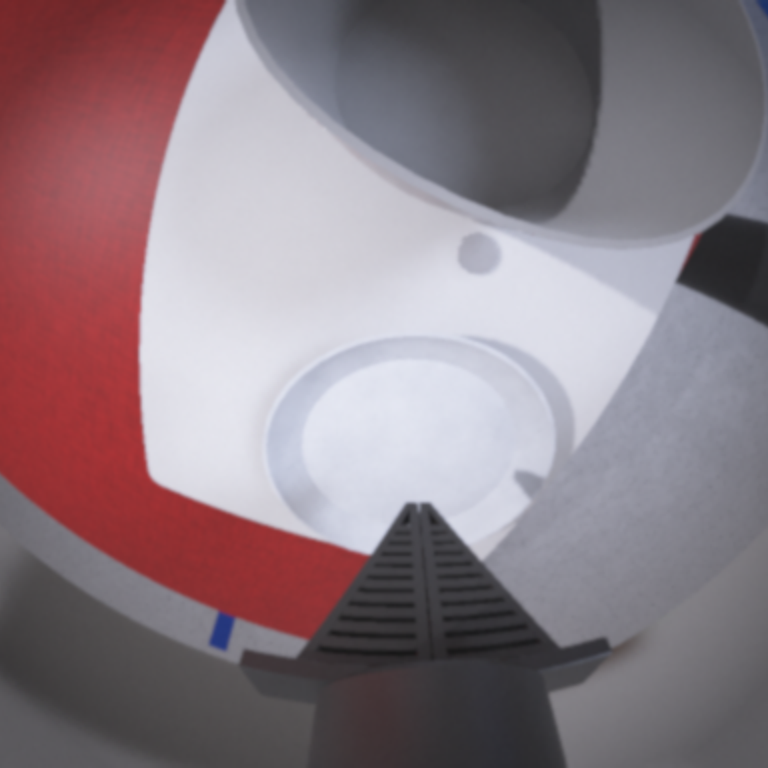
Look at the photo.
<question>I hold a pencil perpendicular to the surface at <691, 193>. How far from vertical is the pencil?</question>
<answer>About 89 degrees.</answer>
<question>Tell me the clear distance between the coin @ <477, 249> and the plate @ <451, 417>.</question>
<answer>About 3.0 cm.</answer>
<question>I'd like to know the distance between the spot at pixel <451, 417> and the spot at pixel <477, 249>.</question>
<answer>About 8.6 cm.</answer>
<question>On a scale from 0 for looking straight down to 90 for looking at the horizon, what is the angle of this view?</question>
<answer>About 28 degrees.</answer>
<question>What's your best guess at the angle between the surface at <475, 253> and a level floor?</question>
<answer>About 0 degrees.</answer>
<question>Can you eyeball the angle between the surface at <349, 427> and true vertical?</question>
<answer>About 90 degrees.</answer>
